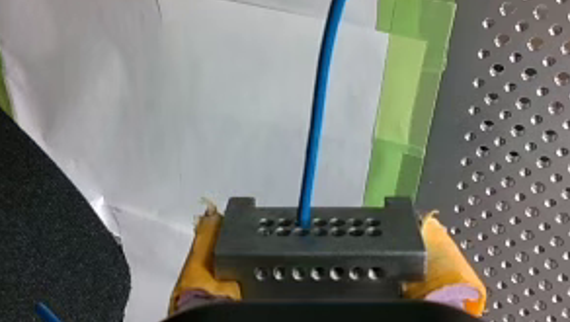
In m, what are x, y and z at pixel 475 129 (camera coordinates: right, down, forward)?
(0.133, -0.022, 0.406)

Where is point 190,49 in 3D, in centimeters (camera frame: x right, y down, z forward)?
(-7.7, -9.1, 48.2)

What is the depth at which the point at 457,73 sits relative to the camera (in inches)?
15.50

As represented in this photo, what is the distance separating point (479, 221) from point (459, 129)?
0.07 m

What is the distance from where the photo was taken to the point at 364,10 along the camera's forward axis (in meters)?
0.40

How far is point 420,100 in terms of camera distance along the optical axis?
41.3cm

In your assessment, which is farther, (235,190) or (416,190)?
(235,190)

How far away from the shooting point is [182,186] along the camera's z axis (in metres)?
0.57

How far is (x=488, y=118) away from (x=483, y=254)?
113 millimetres

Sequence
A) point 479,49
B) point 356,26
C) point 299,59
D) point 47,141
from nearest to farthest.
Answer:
point 479,49 → point 356,26 → point 299,59 → point 47,141

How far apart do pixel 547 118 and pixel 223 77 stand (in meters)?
0.25

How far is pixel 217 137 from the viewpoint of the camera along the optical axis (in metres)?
0.52

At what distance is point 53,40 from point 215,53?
168mm

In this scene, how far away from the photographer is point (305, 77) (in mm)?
447

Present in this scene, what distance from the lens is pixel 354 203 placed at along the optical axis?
0.49 m

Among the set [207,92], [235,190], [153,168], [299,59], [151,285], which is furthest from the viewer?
[151,285]

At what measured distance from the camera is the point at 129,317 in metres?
0.69

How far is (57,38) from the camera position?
537 mm

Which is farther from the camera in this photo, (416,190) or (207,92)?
(207,92)

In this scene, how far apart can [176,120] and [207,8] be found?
116mm

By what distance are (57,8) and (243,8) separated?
0.18 m

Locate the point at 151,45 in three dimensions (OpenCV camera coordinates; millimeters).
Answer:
(-112, -96, 497)

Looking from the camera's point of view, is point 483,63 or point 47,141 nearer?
point 483,63
